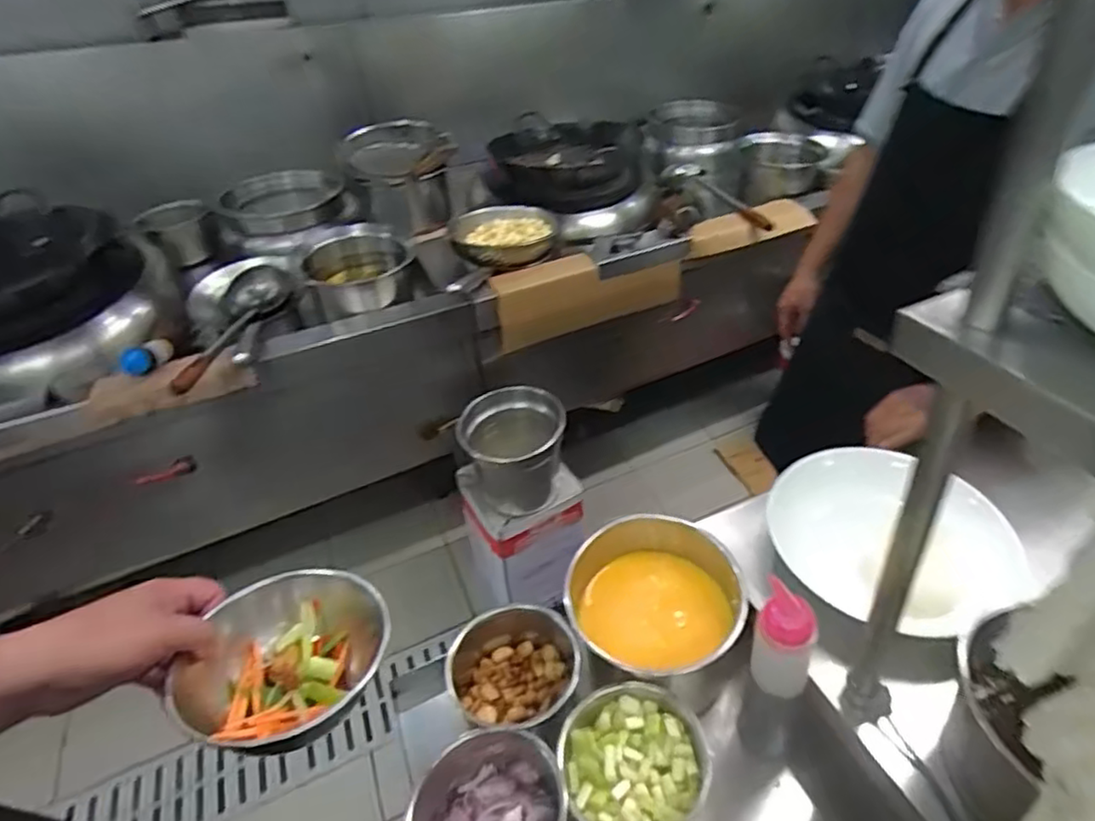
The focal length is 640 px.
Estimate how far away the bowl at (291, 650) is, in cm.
53.0
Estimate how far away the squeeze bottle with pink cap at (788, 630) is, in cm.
59.6
